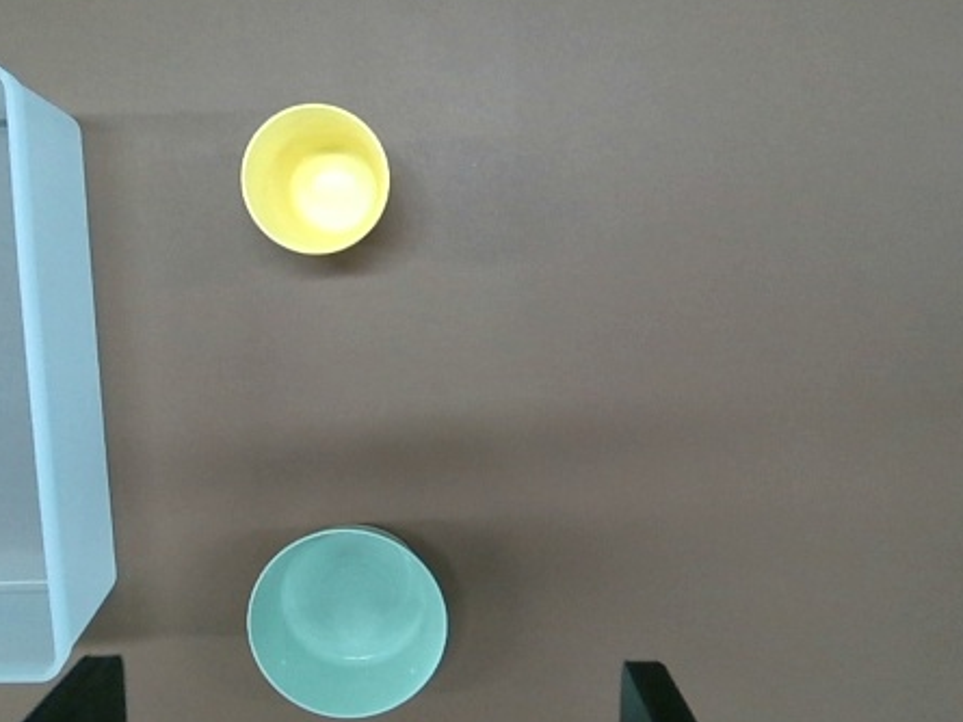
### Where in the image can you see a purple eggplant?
The camera can't see the purple eggplant from here.

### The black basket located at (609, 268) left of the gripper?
I don't see the black basket anywhere in the frame.

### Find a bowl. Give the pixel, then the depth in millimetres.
(349, 623), 550 millimetres

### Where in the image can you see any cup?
(312, 178)

